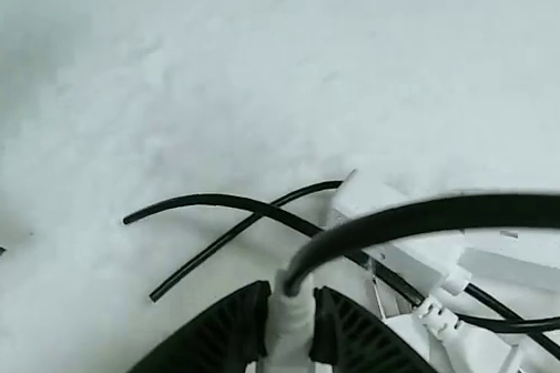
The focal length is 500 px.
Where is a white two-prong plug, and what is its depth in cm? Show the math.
Location: (288, 326)
Edge pixels: (265, 326), (312, 335)
Apparent size = √((312 − 265)² + (335 − 326)²) = 48 px
Physical size ≈ 1.2 cm
Depth = focal length × physical size ÷ apparent size = 500 × 1.2 ÷ 48 = 12.5 cm
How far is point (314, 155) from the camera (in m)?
0.23
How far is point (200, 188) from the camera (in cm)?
22.6
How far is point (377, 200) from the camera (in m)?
0.19
